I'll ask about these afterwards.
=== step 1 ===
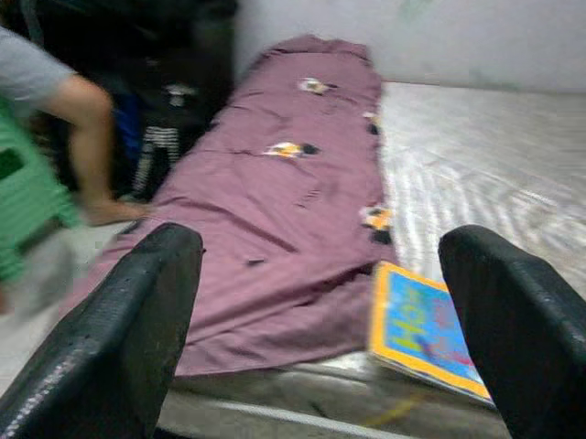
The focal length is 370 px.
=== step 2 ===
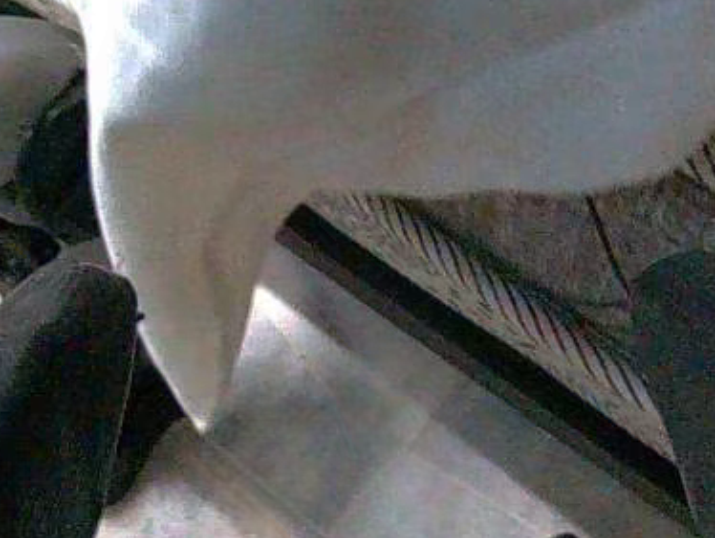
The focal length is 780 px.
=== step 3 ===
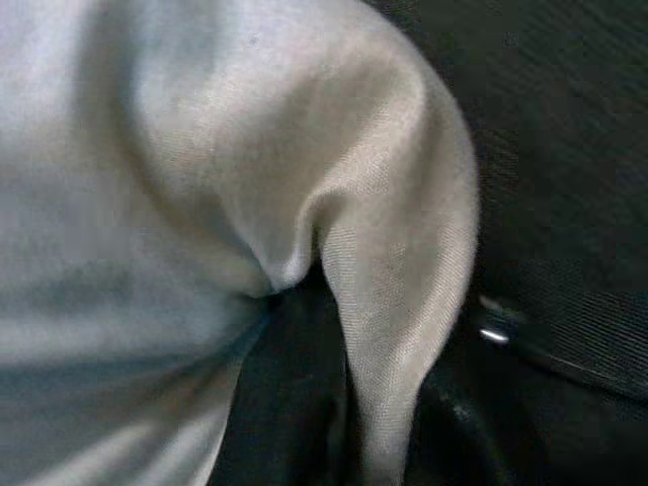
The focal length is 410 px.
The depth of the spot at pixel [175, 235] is 65 mm.
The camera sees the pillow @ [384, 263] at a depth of 63 mm.
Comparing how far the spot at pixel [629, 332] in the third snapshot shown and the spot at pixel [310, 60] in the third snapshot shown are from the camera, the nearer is the spot at pixel [310, 60] in the third snapshot shown.
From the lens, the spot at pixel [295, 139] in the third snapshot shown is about 62 mm away.
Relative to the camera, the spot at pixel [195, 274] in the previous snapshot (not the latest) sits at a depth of 158 mm.
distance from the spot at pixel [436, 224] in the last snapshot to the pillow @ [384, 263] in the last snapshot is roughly 10 mm
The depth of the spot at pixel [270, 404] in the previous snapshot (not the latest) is 599 mm.
